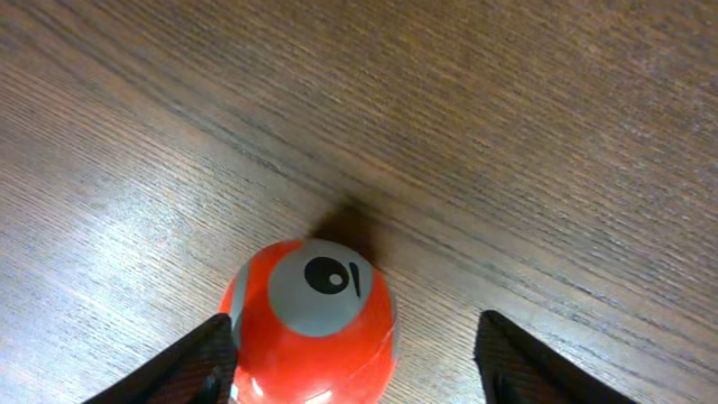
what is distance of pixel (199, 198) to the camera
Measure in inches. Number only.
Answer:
5.9
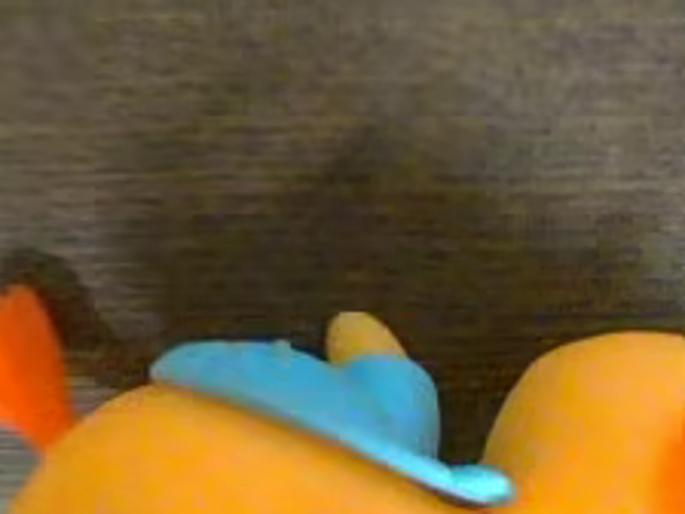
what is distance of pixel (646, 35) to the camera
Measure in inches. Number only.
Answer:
5.4
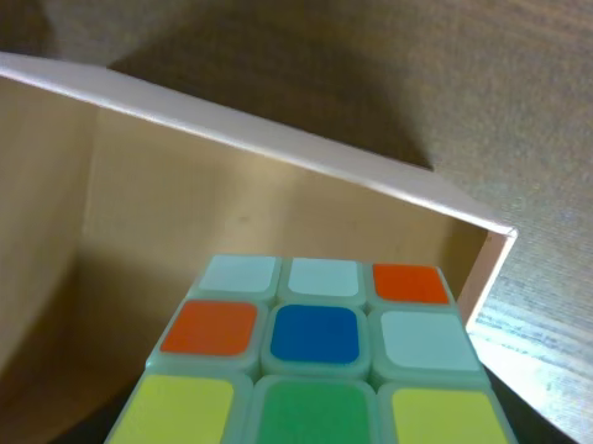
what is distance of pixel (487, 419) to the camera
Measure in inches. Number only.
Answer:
2.4
